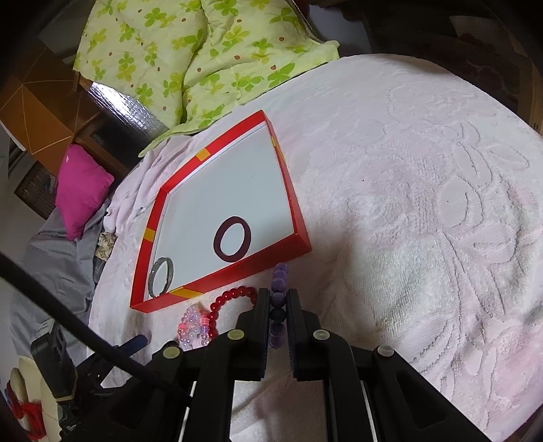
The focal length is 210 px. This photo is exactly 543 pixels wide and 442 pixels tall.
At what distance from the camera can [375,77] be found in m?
0.257

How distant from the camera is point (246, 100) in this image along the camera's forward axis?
0.488m

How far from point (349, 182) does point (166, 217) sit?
32.1 centimetres

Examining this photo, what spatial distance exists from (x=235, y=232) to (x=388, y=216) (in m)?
0.153

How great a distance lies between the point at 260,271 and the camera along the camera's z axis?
0.184 m

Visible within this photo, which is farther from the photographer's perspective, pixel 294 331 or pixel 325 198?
pixel 325 198

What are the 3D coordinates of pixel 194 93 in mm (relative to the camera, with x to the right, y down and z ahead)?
(-313, -568, 620)

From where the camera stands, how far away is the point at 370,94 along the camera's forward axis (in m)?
0.238

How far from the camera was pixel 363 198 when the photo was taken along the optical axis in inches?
6.81

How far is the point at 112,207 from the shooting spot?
608 millimetres

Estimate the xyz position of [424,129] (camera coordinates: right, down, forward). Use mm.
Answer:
(167, -124, 165)

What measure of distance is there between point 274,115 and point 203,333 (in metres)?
0.368

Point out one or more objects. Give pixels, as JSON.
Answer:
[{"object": "green clover-print quilt", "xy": [189, 58]}, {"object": "magenta cushion", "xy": [82, 189]}]

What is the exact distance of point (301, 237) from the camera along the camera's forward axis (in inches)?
6.13

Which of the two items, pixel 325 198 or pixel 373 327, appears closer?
pixel 373 327

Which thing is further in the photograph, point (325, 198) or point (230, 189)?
point (230, 189)

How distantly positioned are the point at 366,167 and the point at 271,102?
1.058ft

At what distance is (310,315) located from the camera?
9.5 cm
